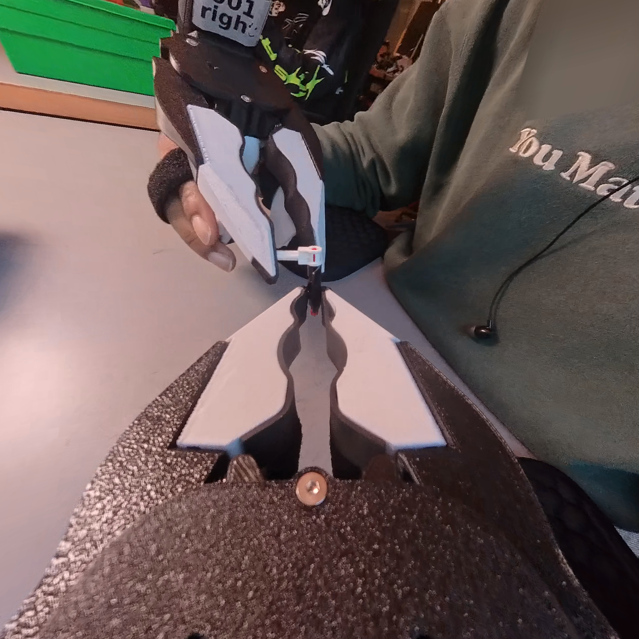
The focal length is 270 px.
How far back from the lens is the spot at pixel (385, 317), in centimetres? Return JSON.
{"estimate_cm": 28.7}
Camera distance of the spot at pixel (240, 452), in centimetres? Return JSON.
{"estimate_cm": 6.3}
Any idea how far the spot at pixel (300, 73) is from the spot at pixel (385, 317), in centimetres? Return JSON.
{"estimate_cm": 85.9}
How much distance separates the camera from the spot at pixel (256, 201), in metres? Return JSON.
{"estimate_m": 0.135}
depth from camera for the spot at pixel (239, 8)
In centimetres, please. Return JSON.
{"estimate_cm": 15.4}
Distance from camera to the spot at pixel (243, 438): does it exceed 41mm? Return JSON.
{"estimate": true}
